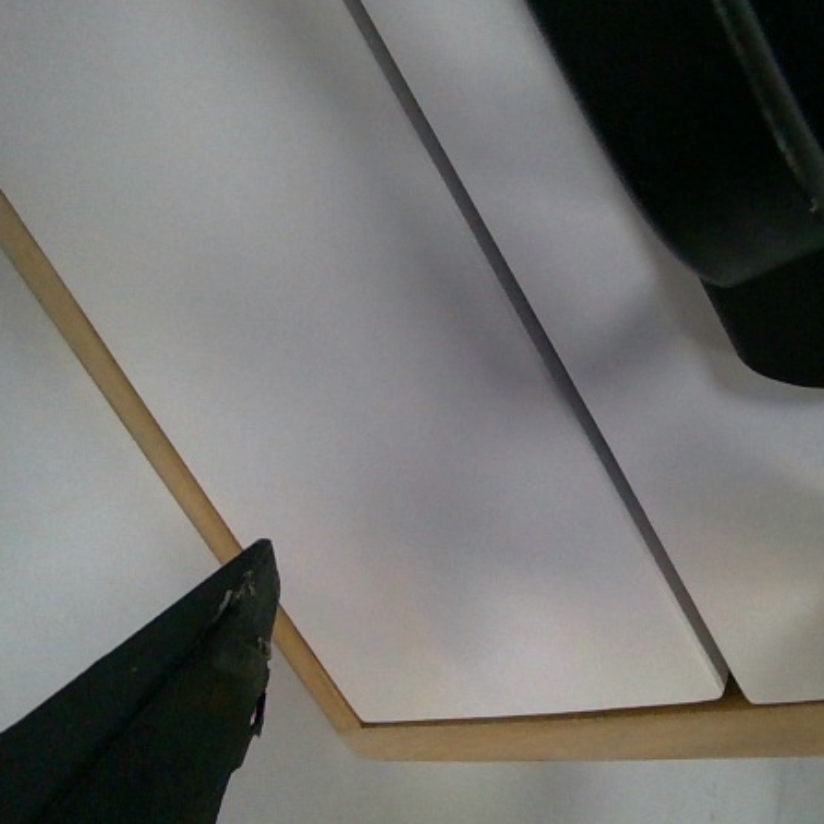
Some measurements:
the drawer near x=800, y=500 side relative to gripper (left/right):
right
